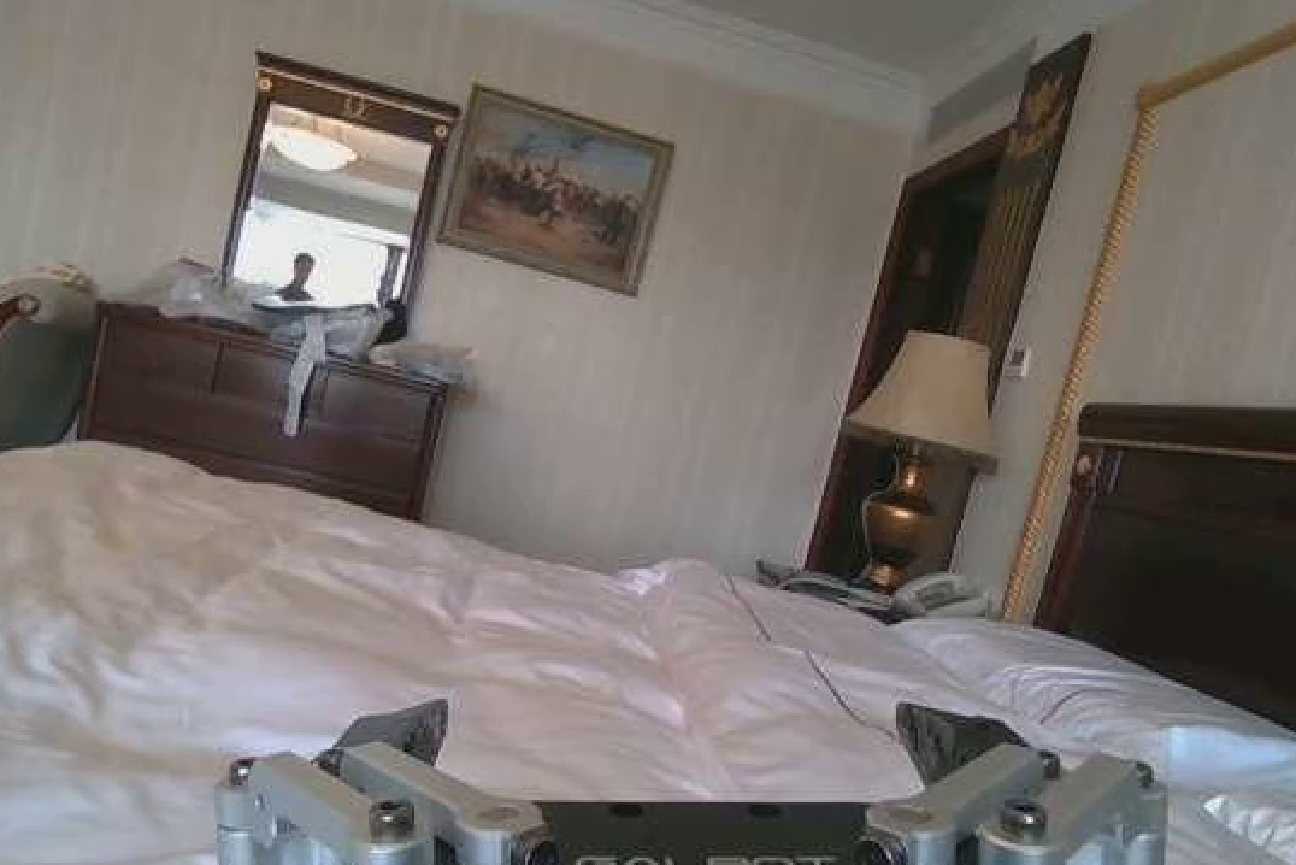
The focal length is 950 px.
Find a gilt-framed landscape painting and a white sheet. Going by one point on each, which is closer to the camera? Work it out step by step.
Gilt-framed landscape painting: pixel (555, 189), depth ≈ 370.5 cm
White sheet: pixel (99, 622), depth ≈ 86.8 cm
Depths: 86.8 < 370.5
Closer to the camera: white sheet
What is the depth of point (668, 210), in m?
3.78
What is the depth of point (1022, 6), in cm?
305.4
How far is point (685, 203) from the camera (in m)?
3.79
